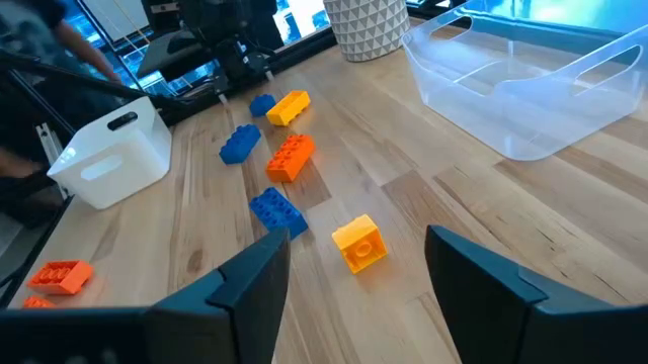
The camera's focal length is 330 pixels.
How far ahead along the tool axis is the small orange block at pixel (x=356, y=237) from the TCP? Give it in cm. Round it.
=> 12 centimeters
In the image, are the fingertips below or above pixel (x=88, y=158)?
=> Below
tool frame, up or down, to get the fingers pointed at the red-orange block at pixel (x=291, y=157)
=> Down
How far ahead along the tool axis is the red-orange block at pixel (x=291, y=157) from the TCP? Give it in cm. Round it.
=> 27 centimeters
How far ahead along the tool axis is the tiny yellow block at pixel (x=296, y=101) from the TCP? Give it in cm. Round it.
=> 42 centimeters
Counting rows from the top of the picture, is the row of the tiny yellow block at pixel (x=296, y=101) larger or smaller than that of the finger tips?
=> Smaller
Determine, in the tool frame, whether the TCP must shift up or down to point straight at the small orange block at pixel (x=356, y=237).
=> Down
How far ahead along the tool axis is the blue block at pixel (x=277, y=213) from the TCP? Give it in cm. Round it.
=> 19 centimeters
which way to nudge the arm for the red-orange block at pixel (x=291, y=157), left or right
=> Left
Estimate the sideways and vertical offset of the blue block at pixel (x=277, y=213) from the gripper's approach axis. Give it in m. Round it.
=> Left: 0.06 meters and down: 0.08 meters
